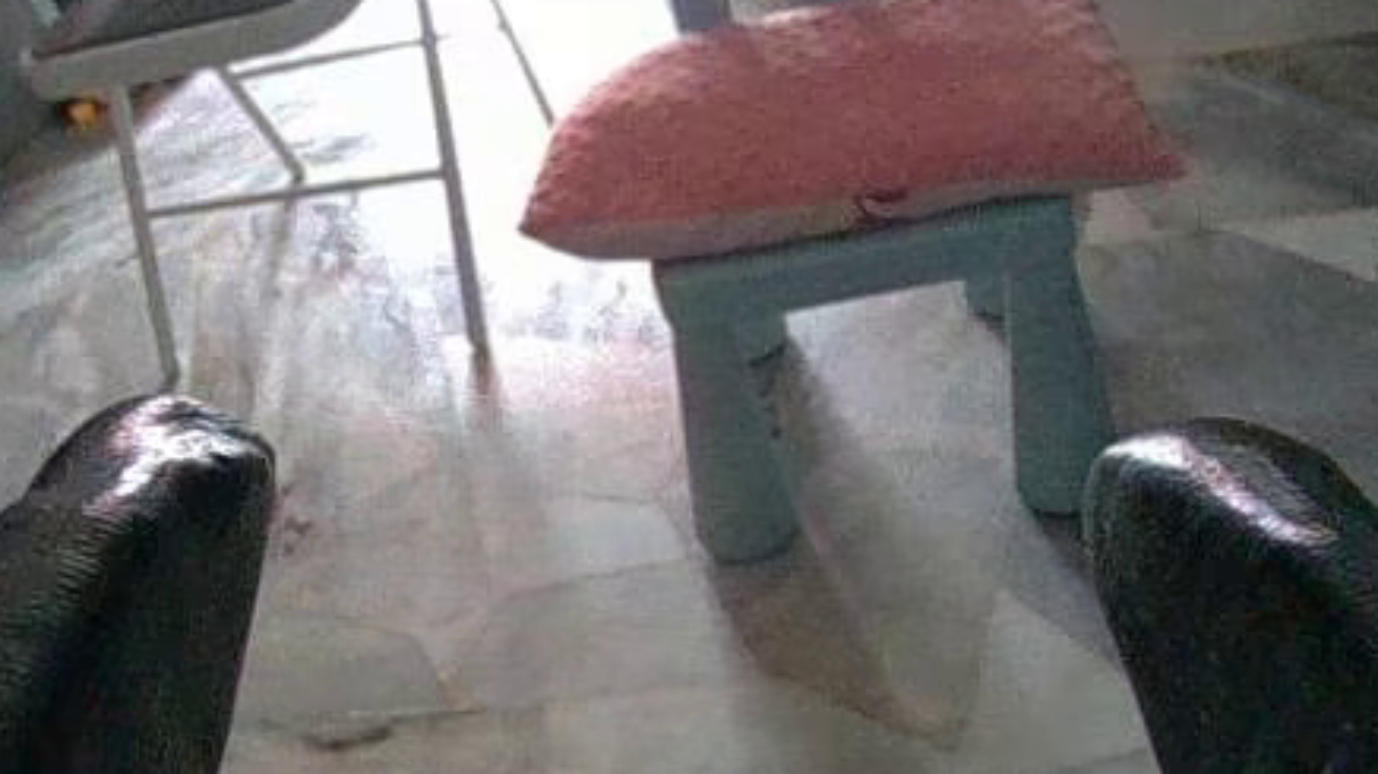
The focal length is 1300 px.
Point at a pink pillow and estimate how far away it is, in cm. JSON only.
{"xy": [892, 105], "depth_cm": 85.3}
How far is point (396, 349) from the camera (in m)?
1.414
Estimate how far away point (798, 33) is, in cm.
93.5
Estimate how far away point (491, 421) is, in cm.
127.7
